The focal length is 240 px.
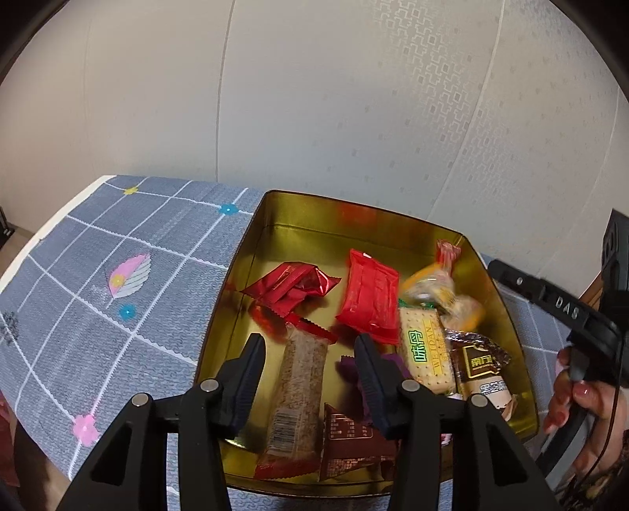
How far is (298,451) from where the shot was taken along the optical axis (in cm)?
11.7

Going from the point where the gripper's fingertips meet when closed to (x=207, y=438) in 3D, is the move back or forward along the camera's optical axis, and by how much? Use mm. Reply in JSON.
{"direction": "back", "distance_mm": 80}

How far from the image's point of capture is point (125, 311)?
18.5cm

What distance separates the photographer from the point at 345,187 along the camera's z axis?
394 mm

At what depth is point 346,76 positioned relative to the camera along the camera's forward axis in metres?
0.261

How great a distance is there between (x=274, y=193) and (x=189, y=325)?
179 mm

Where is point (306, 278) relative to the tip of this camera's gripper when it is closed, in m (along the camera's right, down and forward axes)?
(-0.003, -0.030, 0.093)

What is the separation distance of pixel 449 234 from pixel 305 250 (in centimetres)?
20.9

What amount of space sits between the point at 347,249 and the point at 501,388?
0.244 metres

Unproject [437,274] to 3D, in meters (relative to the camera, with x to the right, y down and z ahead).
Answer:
(0.148, 0.001, 0.252)

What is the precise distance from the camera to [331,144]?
34.4 cm

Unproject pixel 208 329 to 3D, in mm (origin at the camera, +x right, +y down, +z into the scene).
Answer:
(-67, 37, 146)

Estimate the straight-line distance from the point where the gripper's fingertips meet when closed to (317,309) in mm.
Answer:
101

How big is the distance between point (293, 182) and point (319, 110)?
13.7 cm

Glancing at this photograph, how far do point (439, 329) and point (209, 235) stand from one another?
0.927 ft

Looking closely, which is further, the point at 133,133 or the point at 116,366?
the point at 133,133

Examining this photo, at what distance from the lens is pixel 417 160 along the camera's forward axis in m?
0.337

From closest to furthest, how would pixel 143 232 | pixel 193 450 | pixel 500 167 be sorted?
pixel 193 450 < pixel 143 232 < pixel 500 167

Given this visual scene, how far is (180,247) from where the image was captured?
25.5 centimetres

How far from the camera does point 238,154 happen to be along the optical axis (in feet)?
1.205

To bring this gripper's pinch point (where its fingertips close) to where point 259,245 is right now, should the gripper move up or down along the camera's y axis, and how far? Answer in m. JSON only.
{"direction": "up", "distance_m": 0.067}

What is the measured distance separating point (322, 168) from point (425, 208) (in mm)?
202

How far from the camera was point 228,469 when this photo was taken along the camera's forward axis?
0.121 metres

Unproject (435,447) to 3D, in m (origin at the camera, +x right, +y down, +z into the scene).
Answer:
(0.034, 0.047, 0.045)

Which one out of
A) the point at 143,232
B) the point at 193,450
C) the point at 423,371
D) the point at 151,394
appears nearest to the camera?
the point at 193,450

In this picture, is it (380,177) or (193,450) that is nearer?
(193,450)

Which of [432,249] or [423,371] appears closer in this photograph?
[423,371]
